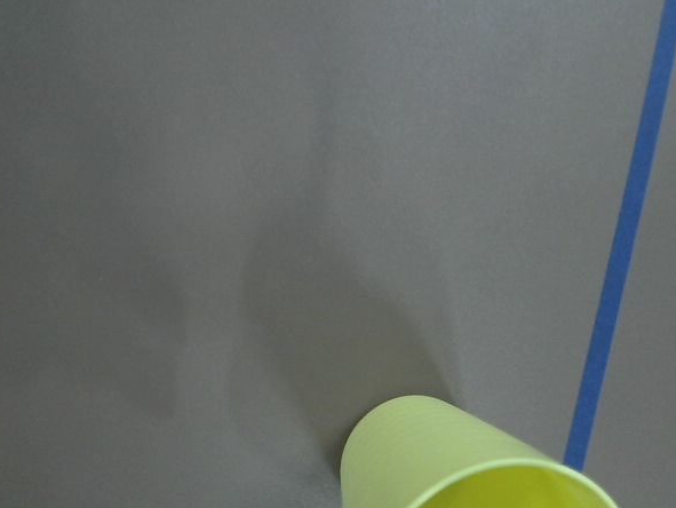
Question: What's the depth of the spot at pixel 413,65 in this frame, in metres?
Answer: About 0.205 m.

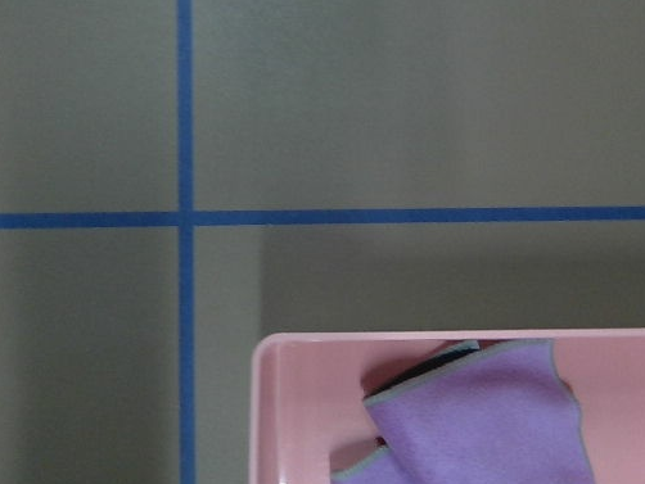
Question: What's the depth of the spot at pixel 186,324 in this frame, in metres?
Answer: About 0.401 m.

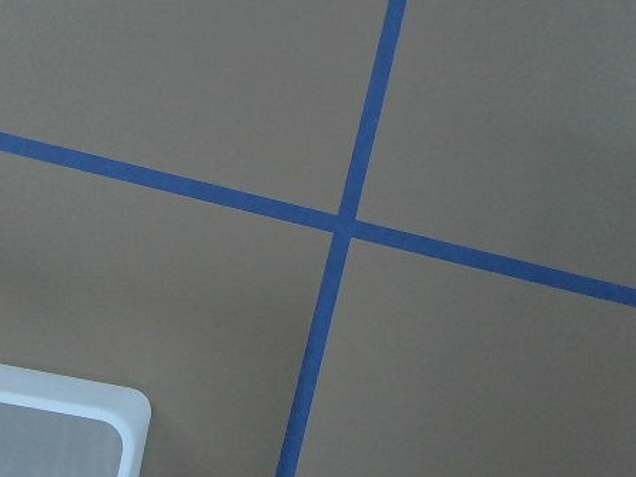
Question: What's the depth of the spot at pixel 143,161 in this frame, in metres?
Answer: About 0.357 m.

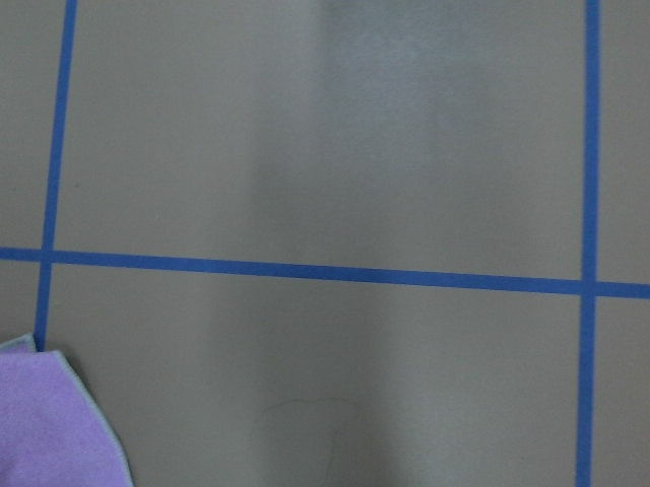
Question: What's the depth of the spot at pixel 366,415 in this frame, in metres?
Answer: About 0.331 m.

